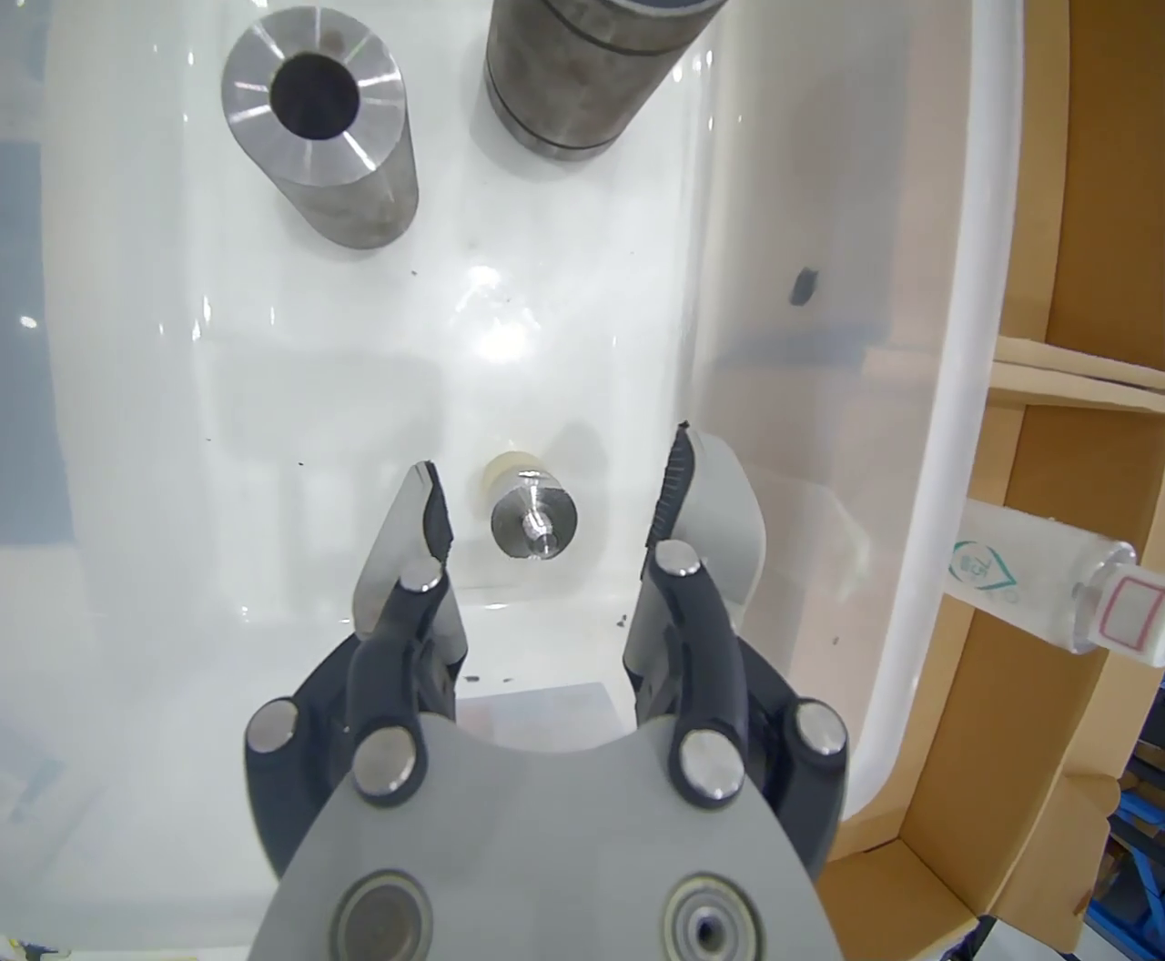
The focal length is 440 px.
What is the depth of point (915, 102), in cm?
8.5
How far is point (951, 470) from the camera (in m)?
0.089
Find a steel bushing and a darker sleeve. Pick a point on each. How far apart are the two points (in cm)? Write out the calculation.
Steel bushing: pixel (319, 137), depth ≈ 9.7 cm
Darker sleeve: pixel (591, 64), depth ≈ 9.7 cm
Offset in the image plane ≈ 6.6 cm
Depth offset = 9.7 - 9.7 = 0.0 cm
Distance = sqrt(offset in the image plane^2 + depth offset^2) = sqrt(6.6^2 + 0.0^2) = 6.6 cm
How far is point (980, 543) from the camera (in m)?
0.146
